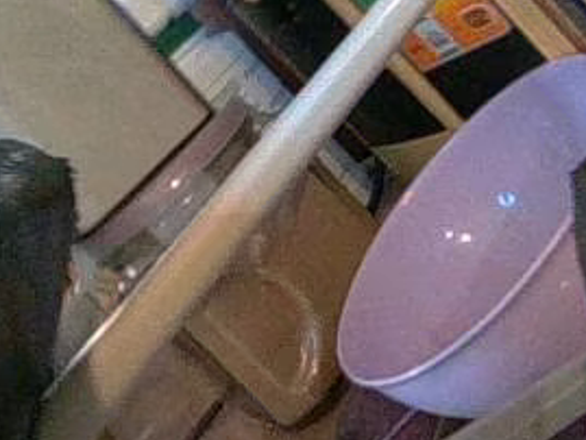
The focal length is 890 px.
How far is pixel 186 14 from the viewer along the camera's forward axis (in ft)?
1.94

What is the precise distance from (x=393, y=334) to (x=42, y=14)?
231 millimetres

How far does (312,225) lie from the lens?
17.31 inches

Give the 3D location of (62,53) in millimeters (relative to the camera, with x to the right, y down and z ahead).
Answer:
(-115, -83, 424)

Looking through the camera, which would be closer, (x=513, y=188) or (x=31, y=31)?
(x=513, y=188)

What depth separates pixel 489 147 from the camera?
0.36 metres

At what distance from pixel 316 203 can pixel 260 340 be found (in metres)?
0.07

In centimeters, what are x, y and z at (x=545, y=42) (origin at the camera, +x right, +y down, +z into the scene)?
(9.7, -6.8, 33.1)

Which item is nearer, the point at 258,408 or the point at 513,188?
the point at 513,188

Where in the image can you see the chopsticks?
(327, 81)

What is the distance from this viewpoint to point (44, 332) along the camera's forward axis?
88mm

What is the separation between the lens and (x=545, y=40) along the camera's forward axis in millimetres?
330

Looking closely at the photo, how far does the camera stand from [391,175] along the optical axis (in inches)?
20.05

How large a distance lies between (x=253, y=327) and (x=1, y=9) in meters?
0.20

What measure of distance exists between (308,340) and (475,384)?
16.8 centimetres

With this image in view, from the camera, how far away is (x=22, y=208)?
8.1cm

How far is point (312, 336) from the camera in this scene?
43.8 centimetres
